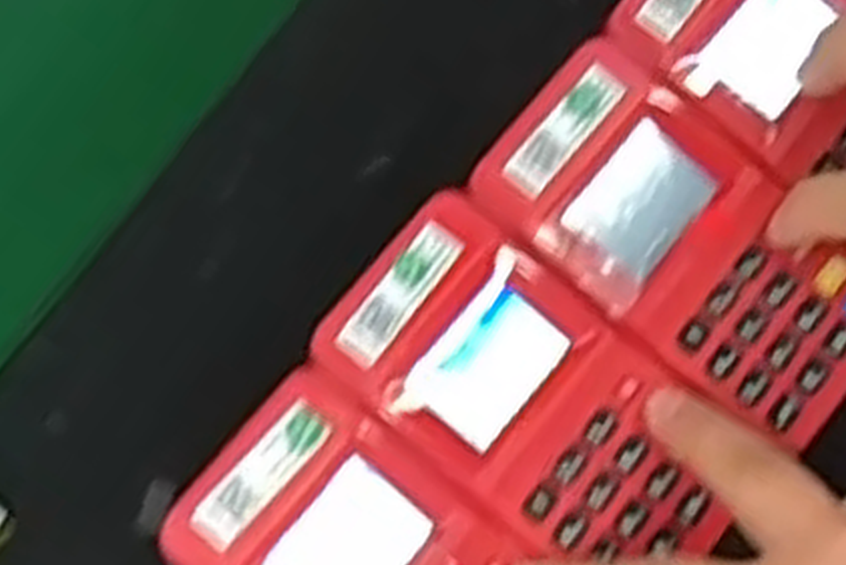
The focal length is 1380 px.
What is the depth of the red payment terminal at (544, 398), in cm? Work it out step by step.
Endpoints: (376, 257), (716, 547)
True size ≈ 12.4 cm
Size in pixels = √((716 − 376)² + (547 − 257)²) = 447 px
Distance = focal length × true size ÷ size in pixels = 1380 × 12.4 ÷ 447 = 38.3 cm
